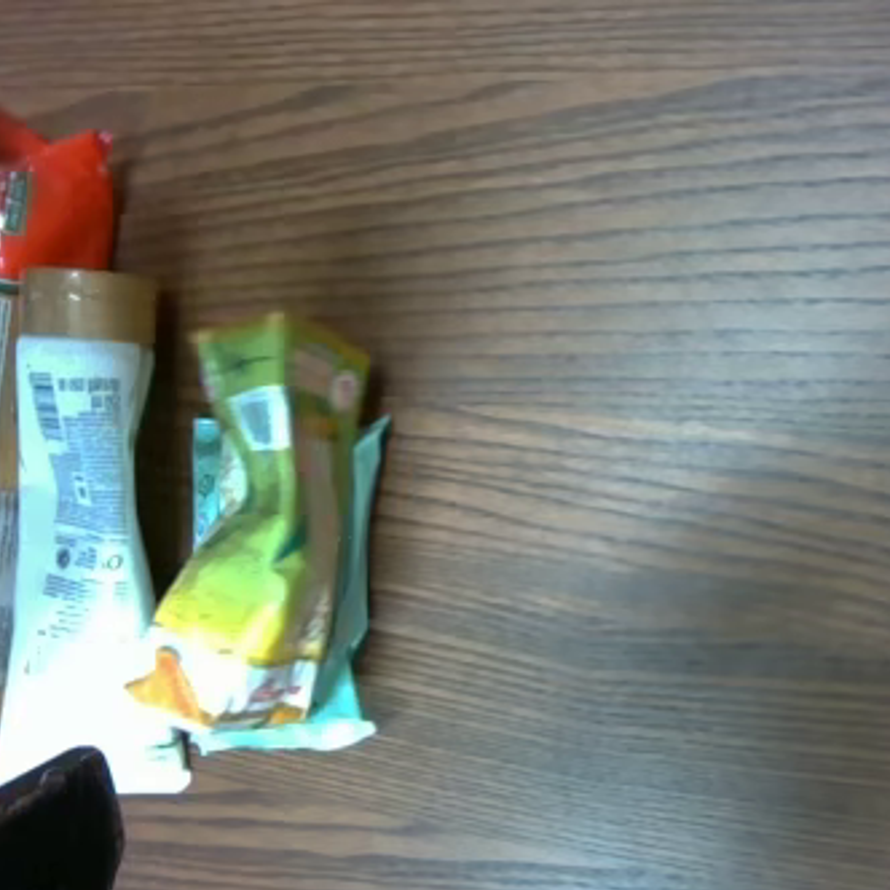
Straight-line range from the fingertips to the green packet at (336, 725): 0.258 m.
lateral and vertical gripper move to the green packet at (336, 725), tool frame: 0.077 m to the left, then 0.154 m down.
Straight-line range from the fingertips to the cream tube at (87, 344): 0.289 m.
